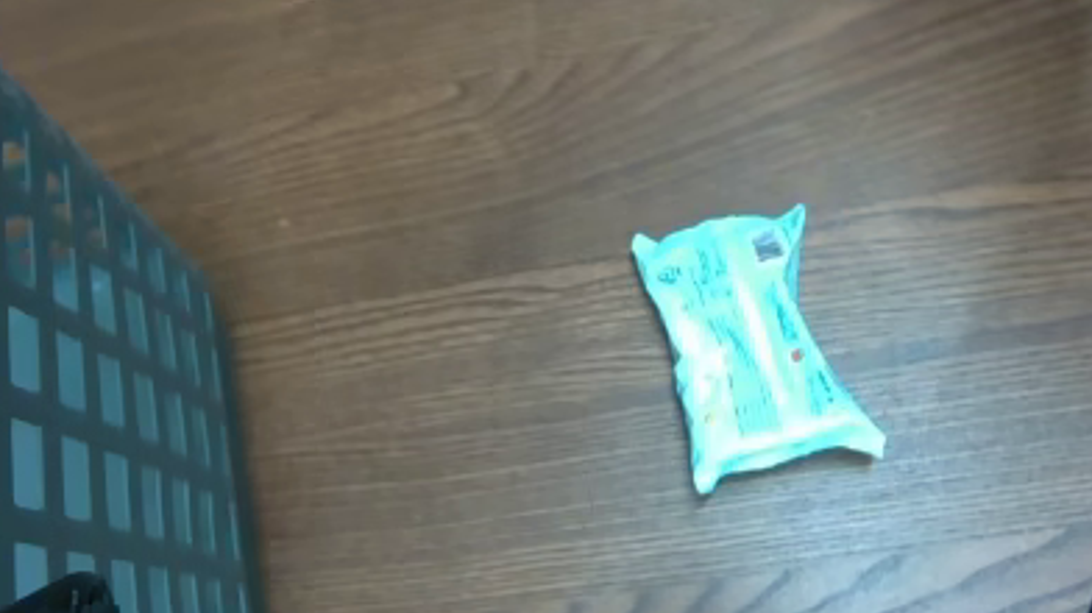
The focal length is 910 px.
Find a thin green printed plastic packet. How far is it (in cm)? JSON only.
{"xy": [770, 410], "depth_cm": 39.1}
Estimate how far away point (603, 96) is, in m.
0.489
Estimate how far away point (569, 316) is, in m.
0.449
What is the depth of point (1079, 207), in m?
0.428
